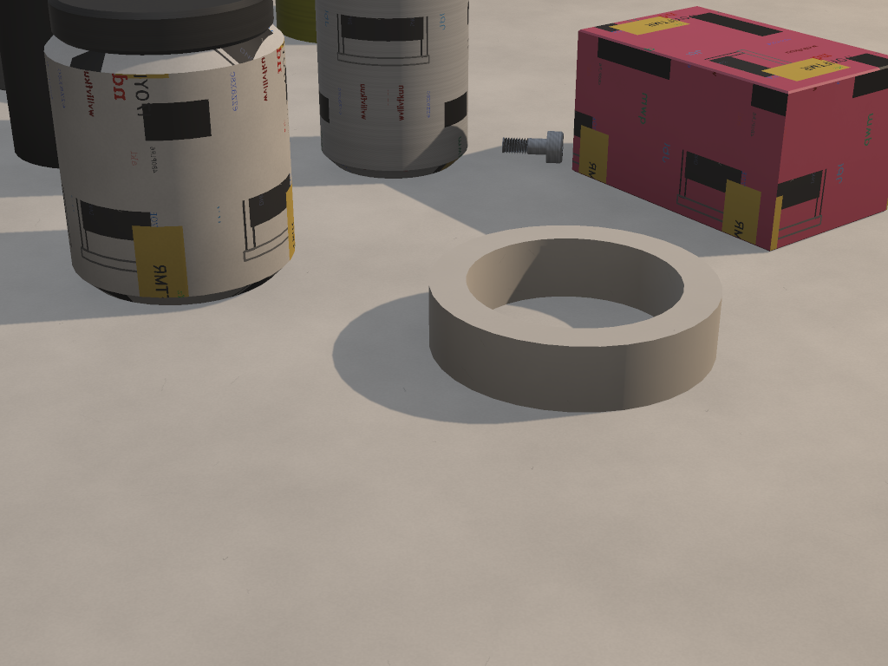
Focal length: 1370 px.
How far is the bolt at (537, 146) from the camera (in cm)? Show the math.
Actual size ~ 2.9 cm
Edge pixels: (502, 146), (562, 146)
Size in the image = 562 - 502 = 60 px
Distance = focal length * actual size / size in the image = 1370 * 2.9 / 60 = 66.2 cm
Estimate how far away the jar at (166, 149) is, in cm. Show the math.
Actual size ~ 8.5 cm
Edge pixels: (58, 155), (288, 143)
Size in the image = sqrt((288 - 58)**2 + (155 - 143)**2) = 230 px
Distance = focal length * actual size / size in the image = 1370 * 8.5 / 230 = 50.6 cm
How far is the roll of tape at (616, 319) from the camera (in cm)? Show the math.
Actual size ~ 9.8 cm
Edge pixels: (429, 319), (719, 319)
Size in the image = 719 - 429 = 290 px
Distance = focal length * actual size / size in the image = 1370 * 9.8 / 290 = 46.3 cm
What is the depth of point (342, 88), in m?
0.624
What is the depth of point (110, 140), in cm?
48.5
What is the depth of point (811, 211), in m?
0.570
